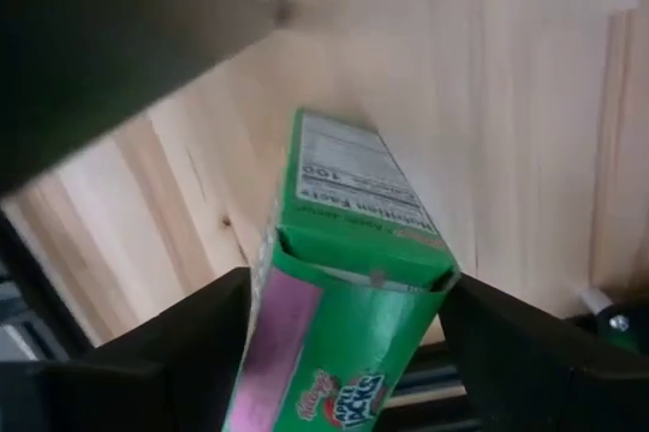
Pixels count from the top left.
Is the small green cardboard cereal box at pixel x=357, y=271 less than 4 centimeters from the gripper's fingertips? yes
